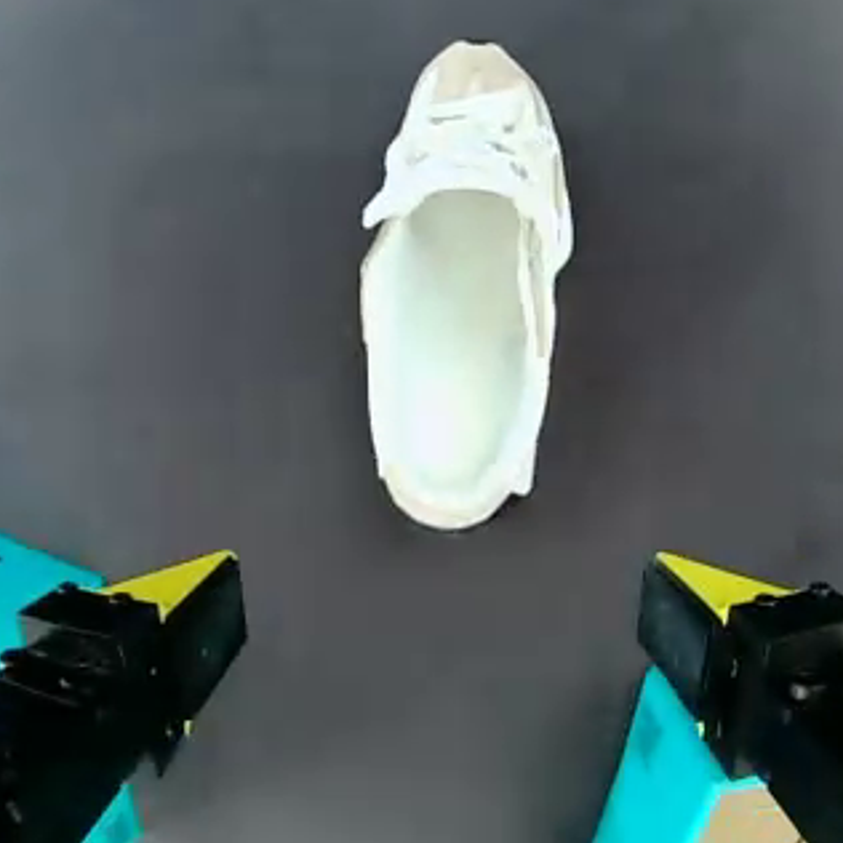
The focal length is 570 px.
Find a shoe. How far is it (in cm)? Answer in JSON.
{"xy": [460, 316], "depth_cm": 26.3}
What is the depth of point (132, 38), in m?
0.39
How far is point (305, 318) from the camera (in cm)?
36.2
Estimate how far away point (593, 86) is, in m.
0.36
